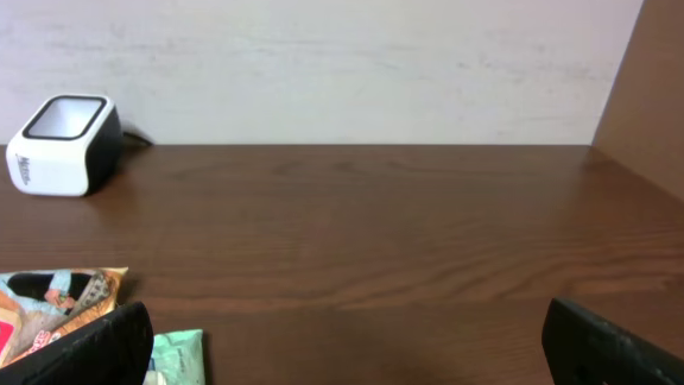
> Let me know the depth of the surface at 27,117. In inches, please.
21 in from the camera.
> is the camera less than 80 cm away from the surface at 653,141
Yes.
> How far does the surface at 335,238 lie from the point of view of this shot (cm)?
Depth: 41 cm.
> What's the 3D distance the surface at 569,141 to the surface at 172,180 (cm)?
approx 67 cm
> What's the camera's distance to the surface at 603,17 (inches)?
24 in.
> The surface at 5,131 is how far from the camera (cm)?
Close to 55 cm.
